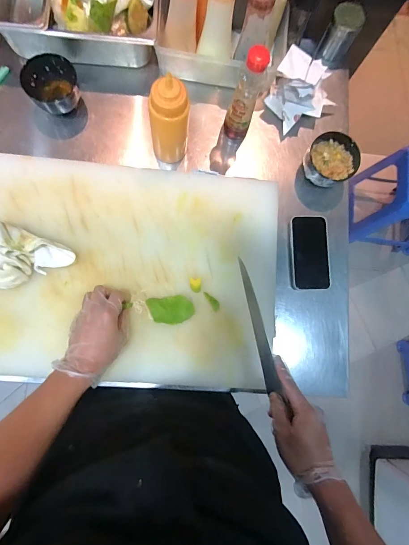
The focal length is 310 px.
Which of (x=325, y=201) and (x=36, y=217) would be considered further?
(x=325, y=201)

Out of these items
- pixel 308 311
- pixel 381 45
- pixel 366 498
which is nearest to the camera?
pixel 308 311

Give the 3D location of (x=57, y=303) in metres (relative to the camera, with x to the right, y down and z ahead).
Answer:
(-0.258, 0.054, 0.549)

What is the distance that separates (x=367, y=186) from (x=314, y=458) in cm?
150.3

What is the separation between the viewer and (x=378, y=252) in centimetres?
143.9

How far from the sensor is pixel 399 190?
3.722 ft

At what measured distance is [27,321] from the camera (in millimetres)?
540

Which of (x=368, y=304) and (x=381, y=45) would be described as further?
(x=381, y=45)

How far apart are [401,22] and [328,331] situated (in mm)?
2023

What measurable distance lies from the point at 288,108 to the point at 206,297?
412mm

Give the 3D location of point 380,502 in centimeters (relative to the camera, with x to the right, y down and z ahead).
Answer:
(62.9, 82.3, 111.5)

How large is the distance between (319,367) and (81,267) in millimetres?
482

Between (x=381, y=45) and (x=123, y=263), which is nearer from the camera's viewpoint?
(x=123, y=263)

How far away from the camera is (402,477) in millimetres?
1056

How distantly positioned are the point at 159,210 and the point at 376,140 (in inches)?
71.55

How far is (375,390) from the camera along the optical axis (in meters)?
1.434

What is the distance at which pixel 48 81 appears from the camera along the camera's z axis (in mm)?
578

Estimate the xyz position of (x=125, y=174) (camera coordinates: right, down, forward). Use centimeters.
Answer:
(-14.9, -18.4, 58.4)

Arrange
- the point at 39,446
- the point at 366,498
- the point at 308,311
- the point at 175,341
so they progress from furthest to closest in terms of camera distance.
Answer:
the point at 366,498 > the point at 308,311 > the point at 175,341 > the point at 39,446

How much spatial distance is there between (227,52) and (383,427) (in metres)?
1.595

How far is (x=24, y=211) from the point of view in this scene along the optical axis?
0.565 metres

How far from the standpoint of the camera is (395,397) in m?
1.409

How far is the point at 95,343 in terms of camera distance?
18.38 inches
